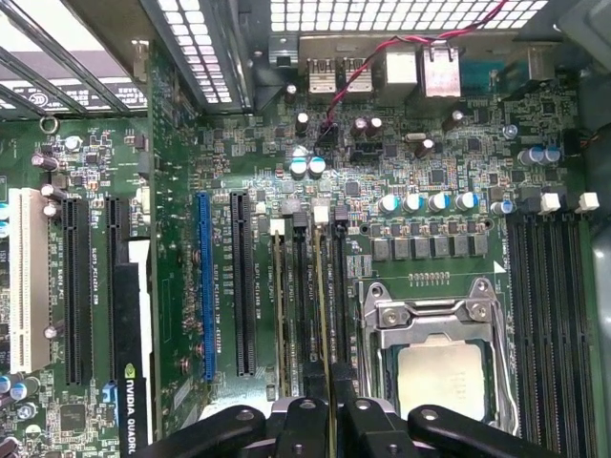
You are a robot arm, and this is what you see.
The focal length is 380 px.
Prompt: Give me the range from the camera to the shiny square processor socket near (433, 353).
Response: about 7.4 inches

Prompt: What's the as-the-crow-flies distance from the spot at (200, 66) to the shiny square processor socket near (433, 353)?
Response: about 6.6 inches

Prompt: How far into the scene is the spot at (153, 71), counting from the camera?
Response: about 5.0 inches

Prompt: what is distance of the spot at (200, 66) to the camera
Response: about 5.8 inches

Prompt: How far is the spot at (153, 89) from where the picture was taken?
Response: about 5.0 inches

